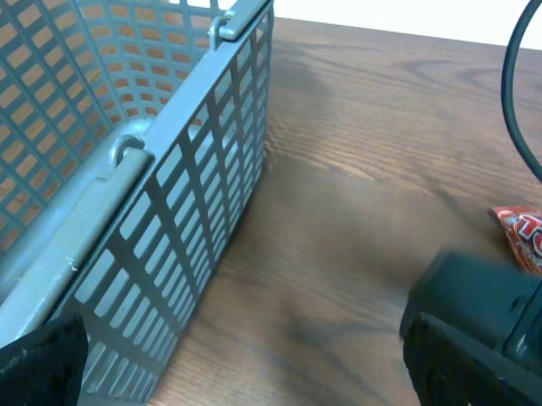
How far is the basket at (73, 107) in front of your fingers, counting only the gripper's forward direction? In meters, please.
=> 0.380 m.
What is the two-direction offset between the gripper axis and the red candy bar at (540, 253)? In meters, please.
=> Right by 0.316 m / down by 0.145 m.
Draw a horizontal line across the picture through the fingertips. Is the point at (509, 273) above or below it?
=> Above.
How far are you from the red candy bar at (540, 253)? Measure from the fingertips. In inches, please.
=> 16.9 in.
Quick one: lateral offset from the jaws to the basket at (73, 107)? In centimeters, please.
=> Left by 20.7 cm.
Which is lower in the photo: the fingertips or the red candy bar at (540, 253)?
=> The fingertips.
